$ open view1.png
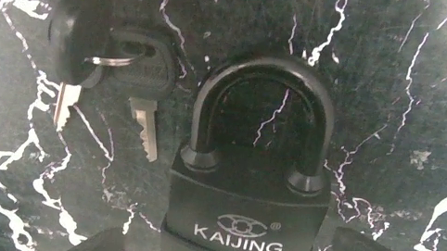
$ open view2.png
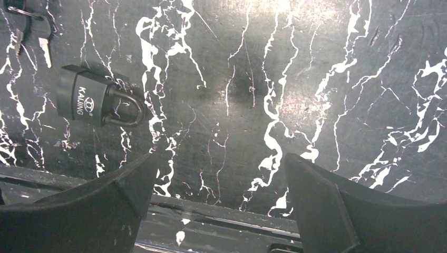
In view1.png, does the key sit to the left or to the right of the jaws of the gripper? left
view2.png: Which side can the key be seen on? left
